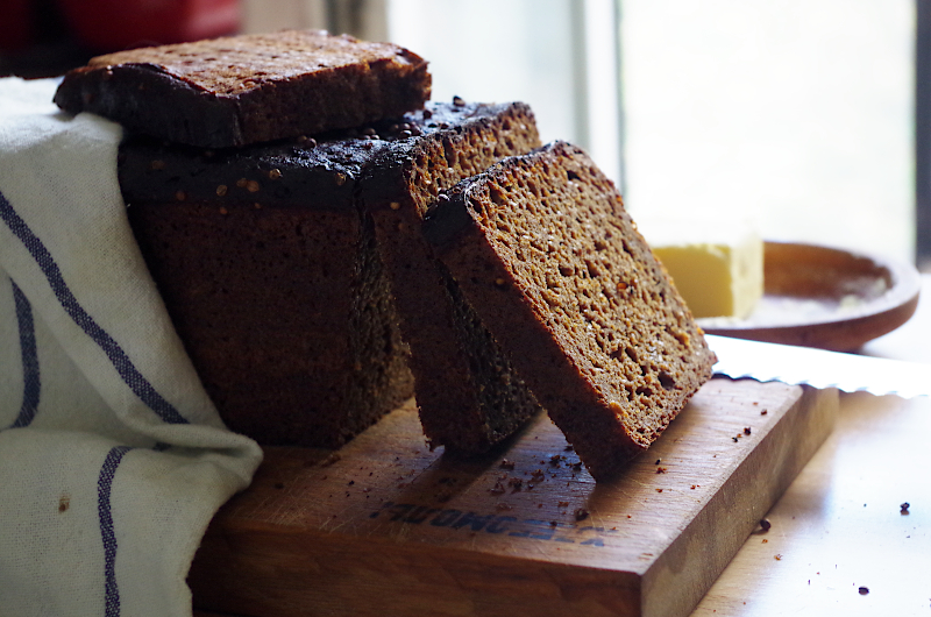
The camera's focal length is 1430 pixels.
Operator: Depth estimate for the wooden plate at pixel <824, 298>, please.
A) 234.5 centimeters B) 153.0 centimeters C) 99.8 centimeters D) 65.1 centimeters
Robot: D) 65.1 centimeters
